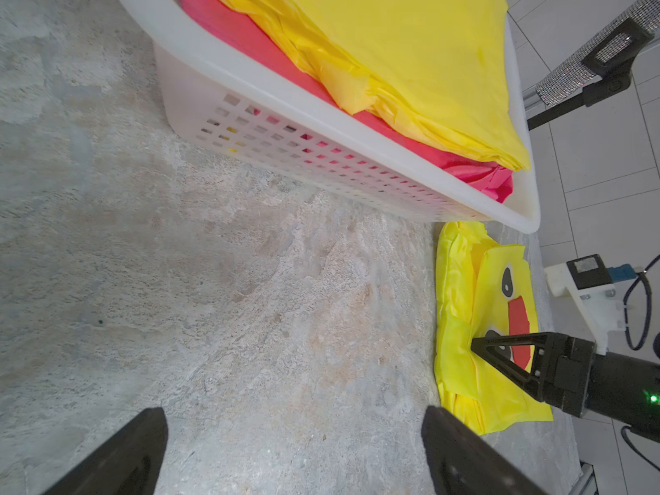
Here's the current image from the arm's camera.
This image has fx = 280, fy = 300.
the point at (90,347) depth from viewpoint (millimeters):
128
the point at (444,63) depth from viewpoint (millimeters):
202
the point at (203,128) depth from viewpoint (millimeters):
151
the point at (350,310) depth from viewpoint (millimeters):
251
